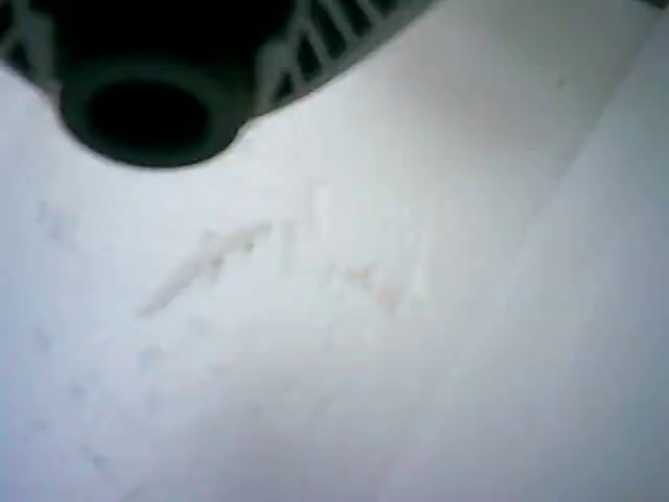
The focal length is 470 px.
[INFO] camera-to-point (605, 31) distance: 212 millimetres
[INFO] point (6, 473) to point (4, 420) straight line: 29 millimetres
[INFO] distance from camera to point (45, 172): 201 millimetres
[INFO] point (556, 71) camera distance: 214 millimetres
